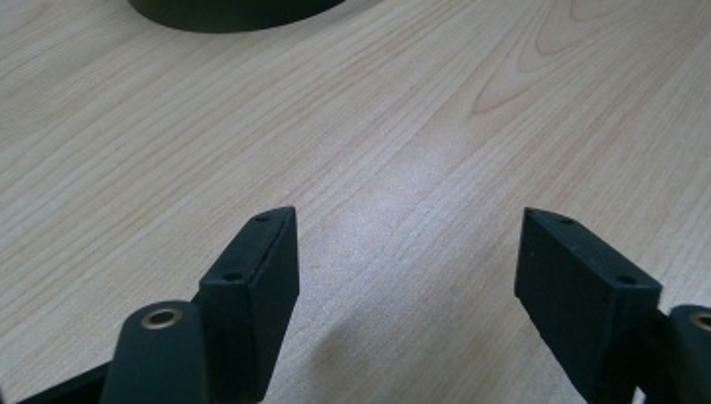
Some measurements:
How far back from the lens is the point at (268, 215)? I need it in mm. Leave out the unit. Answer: 93
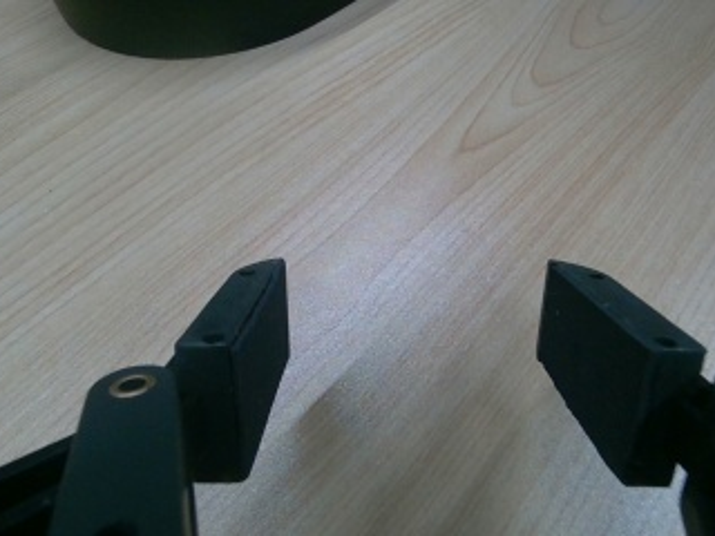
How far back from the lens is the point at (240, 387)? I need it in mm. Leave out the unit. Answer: 72
